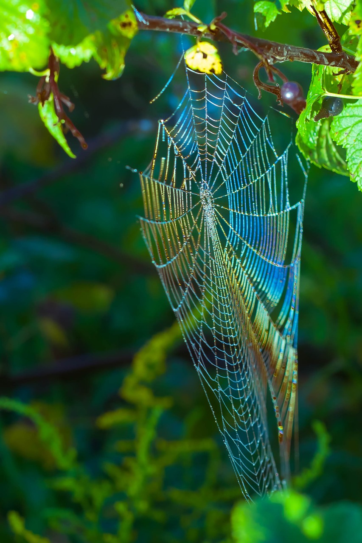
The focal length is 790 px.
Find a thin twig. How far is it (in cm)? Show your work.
Location: (251, 44)
Endpoints: (139, 19), (356, 67)
Size in the image = √((356 − 139)² + (67 − 19)²) = 222 px
Actual size ≈ 9.5 cm
Distance = focal length × actual size / size in the image = 790 × 9.5 / 222 = 33.8 cm
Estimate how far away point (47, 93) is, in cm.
36.9
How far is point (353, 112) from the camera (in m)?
0.347
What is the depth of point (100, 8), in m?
0.325
